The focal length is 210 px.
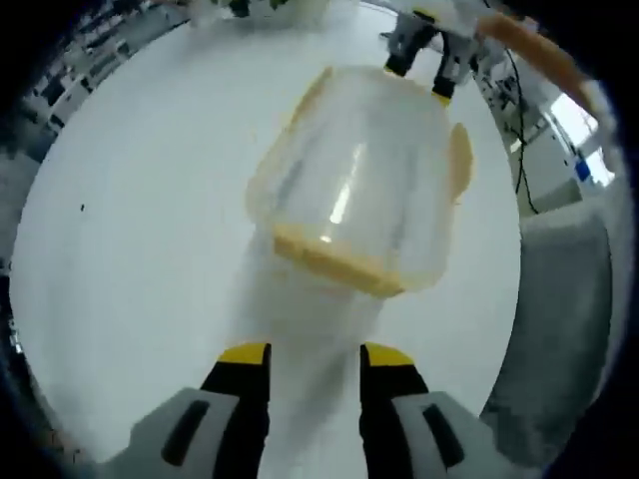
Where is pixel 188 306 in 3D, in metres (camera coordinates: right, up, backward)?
(-0.103, -0.048, -0.142)

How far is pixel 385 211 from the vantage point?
0.178 m

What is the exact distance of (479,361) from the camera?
0.152m

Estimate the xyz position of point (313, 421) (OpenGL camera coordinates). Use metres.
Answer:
(-0.003, -0.143, -0.129)

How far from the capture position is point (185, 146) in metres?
0.177

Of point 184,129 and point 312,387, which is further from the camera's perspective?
point 184,129

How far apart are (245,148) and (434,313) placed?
0.236 m

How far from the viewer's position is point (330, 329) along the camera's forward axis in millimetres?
150

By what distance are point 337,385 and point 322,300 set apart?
0.234 ft

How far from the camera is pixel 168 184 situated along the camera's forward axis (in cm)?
16.5

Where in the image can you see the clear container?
(364, 175)

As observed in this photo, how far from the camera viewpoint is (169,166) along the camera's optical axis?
0.170 meters

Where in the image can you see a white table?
[130, 230]

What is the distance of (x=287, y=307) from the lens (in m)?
0.151

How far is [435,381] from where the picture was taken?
0.476 ft

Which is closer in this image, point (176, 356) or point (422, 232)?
point (176, 356)

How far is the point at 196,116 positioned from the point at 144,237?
157 mm

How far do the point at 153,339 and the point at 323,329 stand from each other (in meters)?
0.151

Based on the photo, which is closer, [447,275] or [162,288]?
[162,288]
